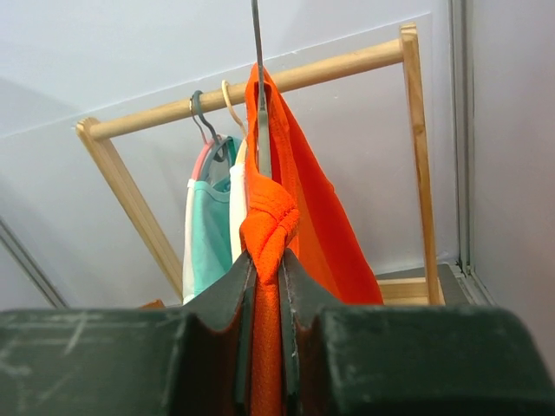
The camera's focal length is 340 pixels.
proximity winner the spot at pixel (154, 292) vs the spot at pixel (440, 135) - The spot at pixel (440, 135)
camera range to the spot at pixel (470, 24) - 60.2cm
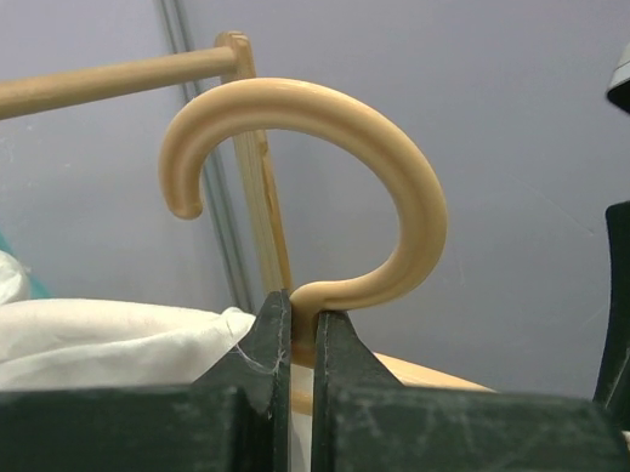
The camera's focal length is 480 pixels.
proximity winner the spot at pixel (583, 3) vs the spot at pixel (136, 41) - The spot at pixel (583, 3)
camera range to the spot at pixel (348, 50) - 63.7cm
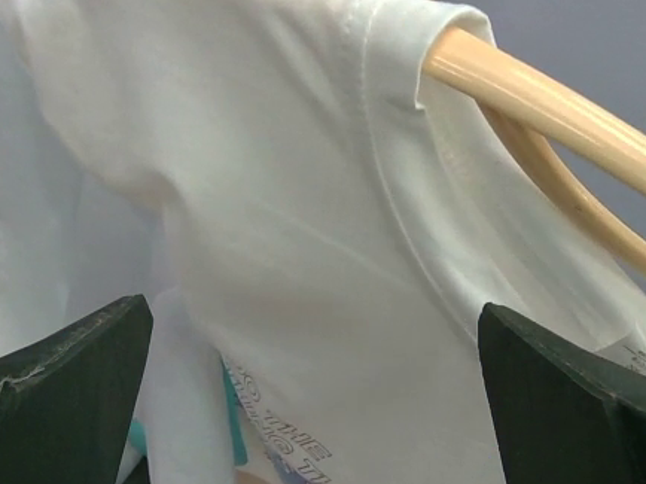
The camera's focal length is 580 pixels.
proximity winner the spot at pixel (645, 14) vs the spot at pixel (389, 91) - The spot at pixel (389, 91)
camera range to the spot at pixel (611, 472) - 8.3cm
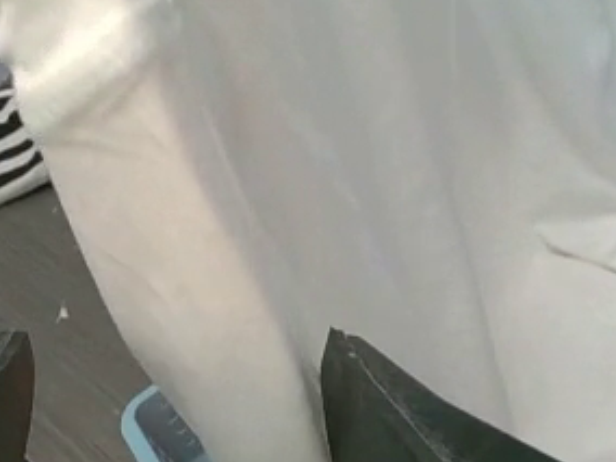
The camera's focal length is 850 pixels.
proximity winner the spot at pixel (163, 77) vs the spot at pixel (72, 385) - The spot at pixel (163, 77)
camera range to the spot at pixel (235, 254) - 12.7cm
